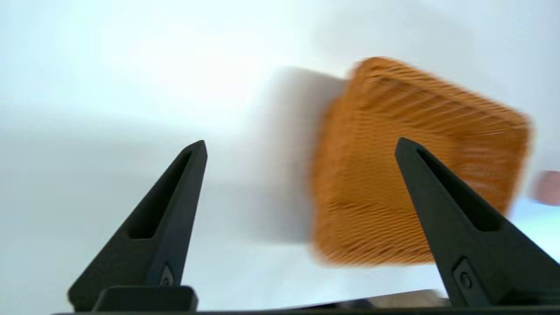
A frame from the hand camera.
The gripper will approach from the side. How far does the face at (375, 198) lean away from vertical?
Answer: 81 deg
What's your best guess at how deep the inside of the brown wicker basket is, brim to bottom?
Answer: 81mm
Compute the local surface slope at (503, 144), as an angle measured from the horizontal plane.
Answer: 84 deg
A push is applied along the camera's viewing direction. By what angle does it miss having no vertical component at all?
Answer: 66 deg
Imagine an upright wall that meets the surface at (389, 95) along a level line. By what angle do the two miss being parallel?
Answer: 15 deg
